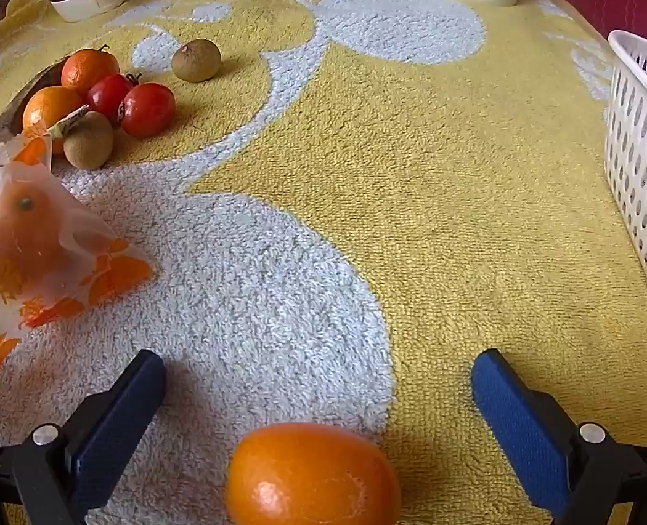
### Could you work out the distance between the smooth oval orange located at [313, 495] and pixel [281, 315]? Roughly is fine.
6 cm

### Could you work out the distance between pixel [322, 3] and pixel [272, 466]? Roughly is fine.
31 cm

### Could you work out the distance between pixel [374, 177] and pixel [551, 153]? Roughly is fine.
10 cm

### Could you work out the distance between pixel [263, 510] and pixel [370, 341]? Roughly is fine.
6 cm

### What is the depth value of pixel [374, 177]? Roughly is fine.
15 cm

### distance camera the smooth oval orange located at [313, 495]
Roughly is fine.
7 cm

